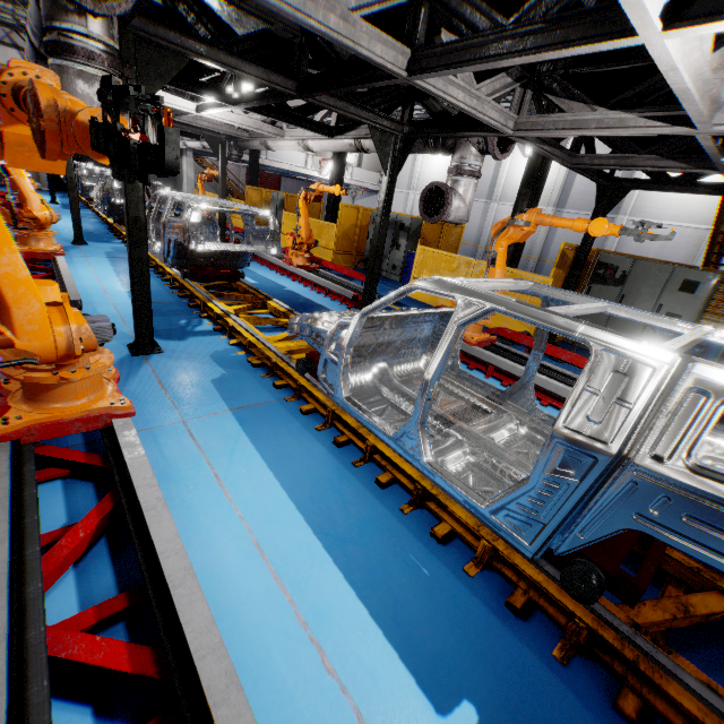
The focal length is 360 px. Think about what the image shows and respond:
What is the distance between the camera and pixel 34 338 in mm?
2264

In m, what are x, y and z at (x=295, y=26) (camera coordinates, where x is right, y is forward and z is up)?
(-0.81, 4.42, 4.09)

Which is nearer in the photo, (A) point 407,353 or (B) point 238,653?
(B) point 238,653

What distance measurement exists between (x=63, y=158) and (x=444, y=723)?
9.64ft

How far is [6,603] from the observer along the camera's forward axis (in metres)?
1.60

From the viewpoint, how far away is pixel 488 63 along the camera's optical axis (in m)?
2.80

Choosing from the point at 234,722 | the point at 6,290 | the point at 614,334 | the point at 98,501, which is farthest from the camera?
the point at 98,501

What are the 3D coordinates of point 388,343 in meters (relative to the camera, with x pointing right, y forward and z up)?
(0.31, 4.16, 0.21)

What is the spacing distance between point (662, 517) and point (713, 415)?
50 cm

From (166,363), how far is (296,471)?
2559 millimetres

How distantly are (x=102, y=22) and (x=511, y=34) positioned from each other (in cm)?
316

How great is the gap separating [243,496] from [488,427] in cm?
240

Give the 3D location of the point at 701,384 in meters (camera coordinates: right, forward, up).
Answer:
(1.48, 1.57, -0.10)

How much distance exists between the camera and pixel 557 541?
207 centimetres

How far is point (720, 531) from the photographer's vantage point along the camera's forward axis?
4.86 feet

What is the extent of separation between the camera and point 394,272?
1305 cm

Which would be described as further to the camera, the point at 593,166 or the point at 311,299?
the point at 311,299

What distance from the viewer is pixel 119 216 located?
1309cm

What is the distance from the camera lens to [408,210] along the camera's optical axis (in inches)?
1213

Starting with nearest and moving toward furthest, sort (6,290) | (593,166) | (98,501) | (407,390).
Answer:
1. (6,290)
2. (98,501)
3. (407,390)
4. (593,166)

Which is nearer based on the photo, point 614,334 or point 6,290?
point 614,334

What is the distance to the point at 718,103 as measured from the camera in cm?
317

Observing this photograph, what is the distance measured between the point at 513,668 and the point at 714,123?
4.76 m
